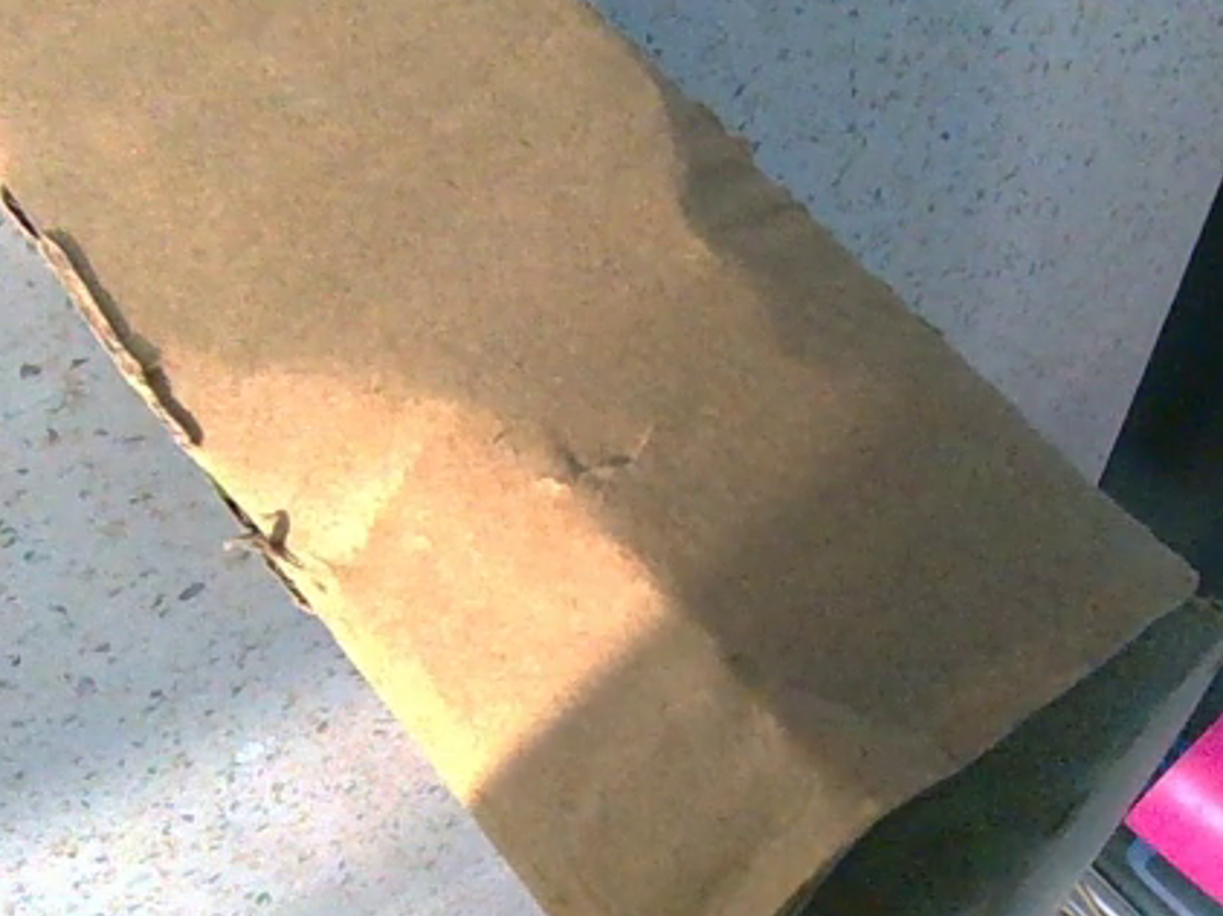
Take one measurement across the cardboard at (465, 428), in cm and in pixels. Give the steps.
Actual size ~ 4.9 cm
Edge pixels: (282, 572), (773, 188)
Size in pixels = sqrt((773 - 282)**2 + (572 - 188)**2) = 623 px
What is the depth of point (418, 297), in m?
0.086
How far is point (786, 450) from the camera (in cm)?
8.0
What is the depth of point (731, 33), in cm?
22.8
